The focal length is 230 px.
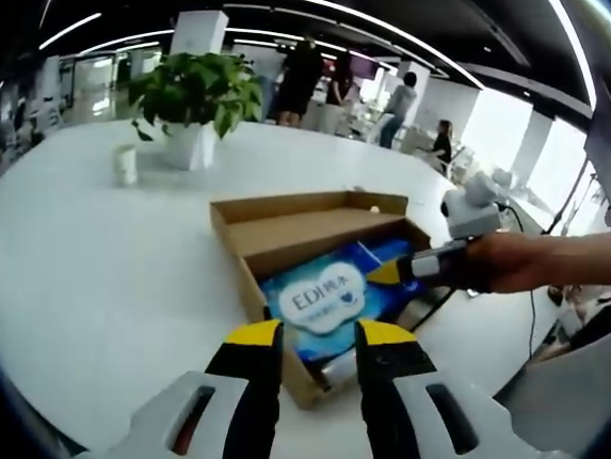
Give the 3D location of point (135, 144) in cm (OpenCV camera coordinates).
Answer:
(-60.2, -28.7, 58.5)

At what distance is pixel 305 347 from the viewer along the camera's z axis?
21.9cm

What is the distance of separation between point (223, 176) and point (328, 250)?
1.188 ft

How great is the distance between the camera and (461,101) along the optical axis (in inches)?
163.45

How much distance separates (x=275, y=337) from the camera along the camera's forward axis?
0.329ft

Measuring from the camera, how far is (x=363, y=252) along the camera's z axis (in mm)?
301

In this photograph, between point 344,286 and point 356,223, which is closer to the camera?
point 344,286

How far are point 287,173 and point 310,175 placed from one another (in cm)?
7.0

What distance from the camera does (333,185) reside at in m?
0.610

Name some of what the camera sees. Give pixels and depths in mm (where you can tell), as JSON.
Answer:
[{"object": "blue soft pack", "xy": [324, 302], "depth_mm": 254}, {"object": "small white cup", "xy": [127, 165]}, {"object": "white tabletop", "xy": [91, 257]}, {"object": "potted plant", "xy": [191, 101], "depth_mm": 376}]

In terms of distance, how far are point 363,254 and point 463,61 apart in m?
5.920

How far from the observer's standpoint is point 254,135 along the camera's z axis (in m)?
0.837

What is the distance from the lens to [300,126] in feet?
9.430

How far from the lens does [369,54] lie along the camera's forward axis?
513.7 cm

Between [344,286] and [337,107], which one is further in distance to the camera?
[337,107]

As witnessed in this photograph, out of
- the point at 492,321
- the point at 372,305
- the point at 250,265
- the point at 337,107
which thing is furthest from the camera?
the point at 337,107

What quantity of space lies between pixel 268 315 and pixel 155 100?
18.16 inches

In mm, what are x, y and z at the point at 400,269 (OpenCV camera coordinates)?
(111, 48, 246)
